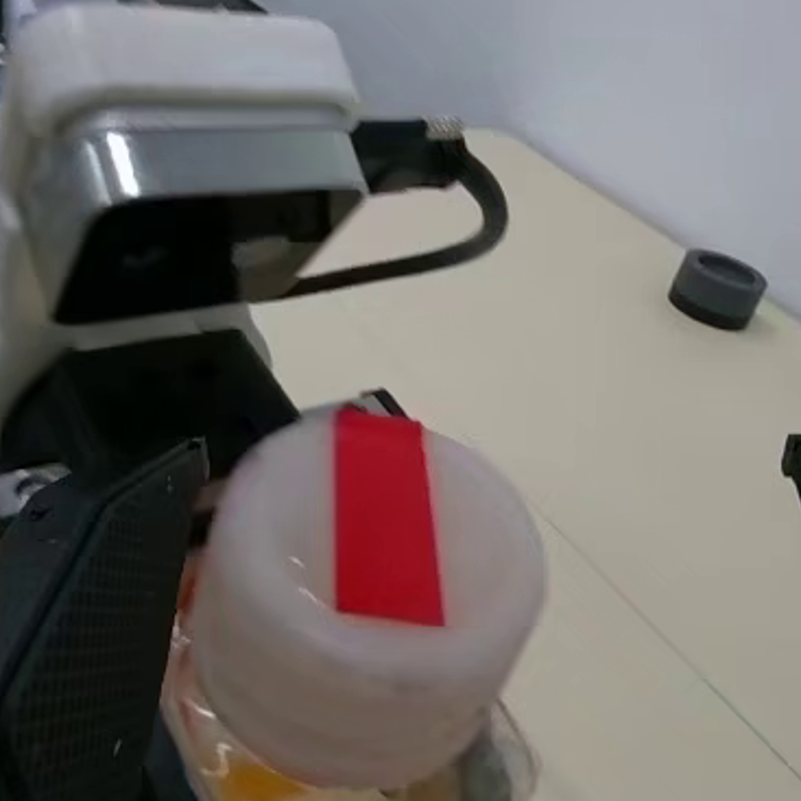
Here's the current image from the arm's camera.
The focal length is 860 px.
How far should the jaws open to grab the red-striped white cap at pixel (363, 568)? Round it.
4 centimeters.
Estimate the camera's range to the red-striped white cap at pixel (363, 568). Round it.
10 centimeters.
